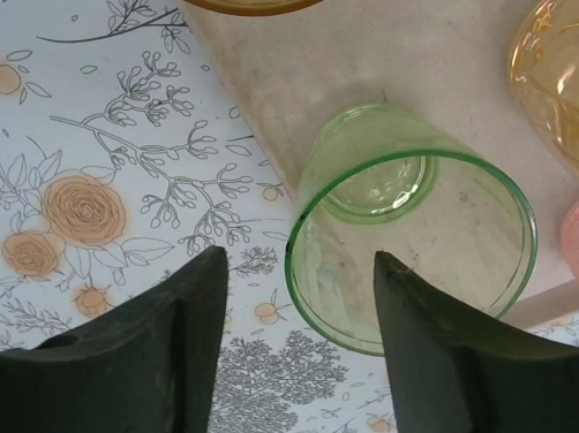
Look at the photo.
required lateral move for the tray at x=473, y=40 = right
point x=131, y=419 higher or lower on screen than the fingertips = lower
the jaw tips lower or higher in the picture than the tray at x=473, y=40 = lower
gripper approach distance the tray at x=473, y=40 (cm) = 8.2
